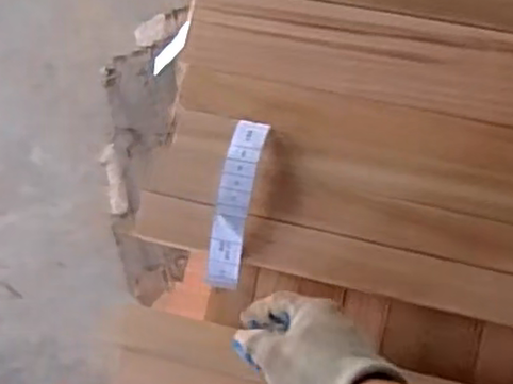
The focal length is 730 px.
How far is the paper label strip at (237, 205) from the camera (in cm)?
66.2
